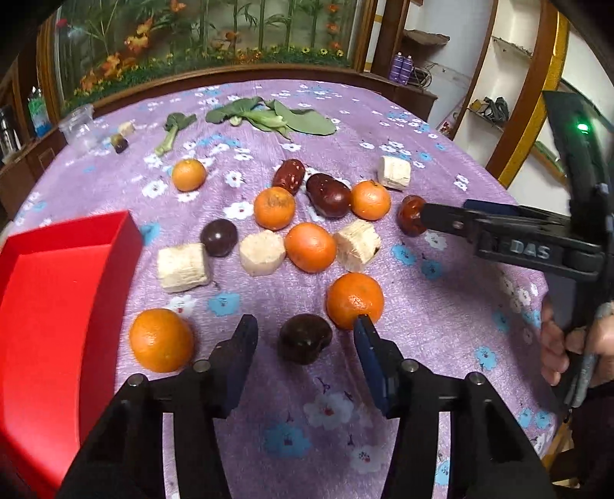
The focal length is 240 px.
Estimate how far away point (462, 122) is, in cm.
95.5
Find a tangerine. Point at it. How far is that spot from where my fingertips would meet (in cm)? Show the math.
Where the fingertips would meet: pixel (305, 320), depth ≈ 13.1 cm
Tangerine: pixel (310, 245), depth ≈ 14.3 cm
Forward = object depth - fingertip depth = 14.3 - 13.1 = 1.2 cm
Right of the fingertips ≈ 0.3 cm
Down from the fingertips ≈ -4.3 cm
Total distance = √(forward² + right² + down²) = √(1.2² + 0.3² + (-4.3)²) = 4.5 cm
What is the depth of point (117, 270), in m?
0.12
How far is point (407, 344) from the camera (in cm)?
13.6
